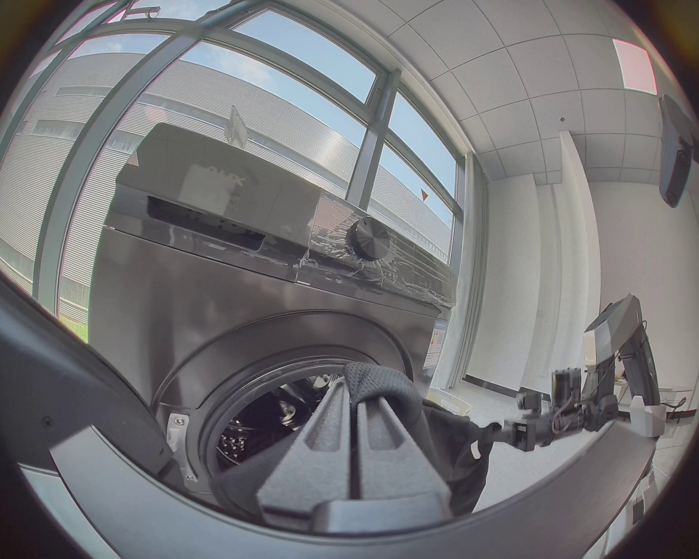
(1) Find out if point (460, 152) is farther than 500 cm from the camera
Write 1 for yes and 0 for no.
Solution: 0
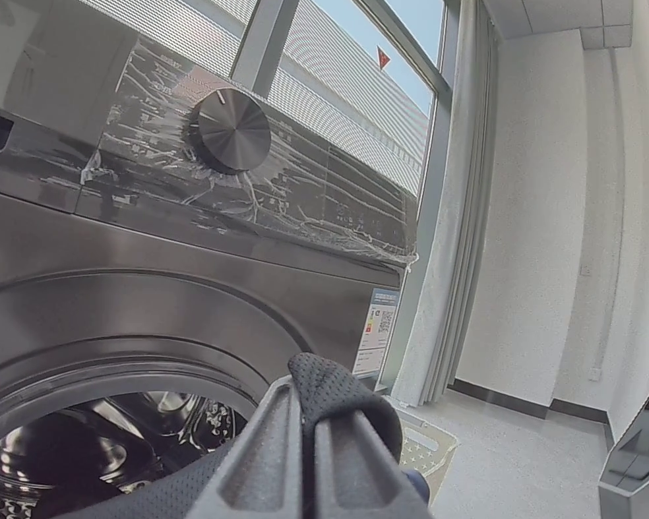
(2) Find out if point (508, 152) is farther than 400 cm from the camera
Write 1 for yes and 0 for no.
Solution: 0
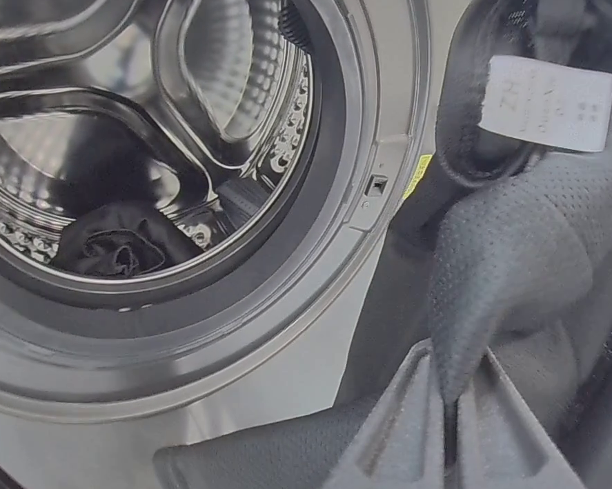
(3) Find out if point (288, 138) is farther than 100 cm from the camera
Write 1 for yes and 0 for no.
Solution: 0
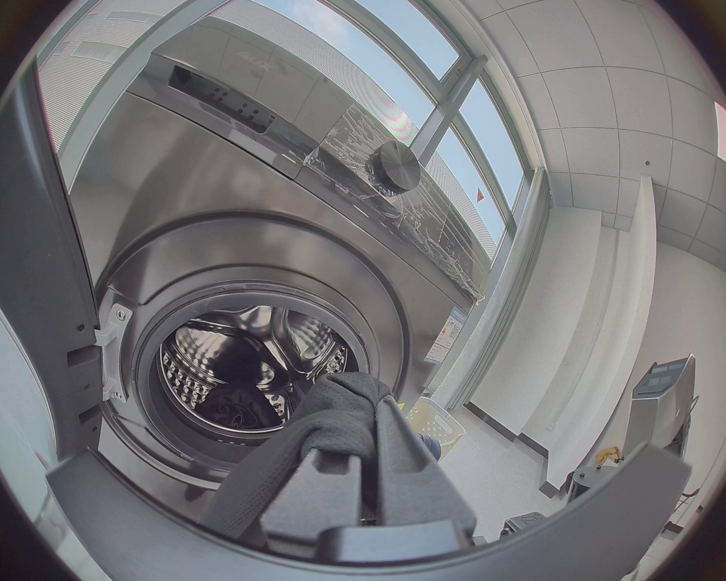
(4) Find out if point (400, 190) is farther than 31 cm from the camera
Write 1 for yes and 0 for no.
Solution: 0
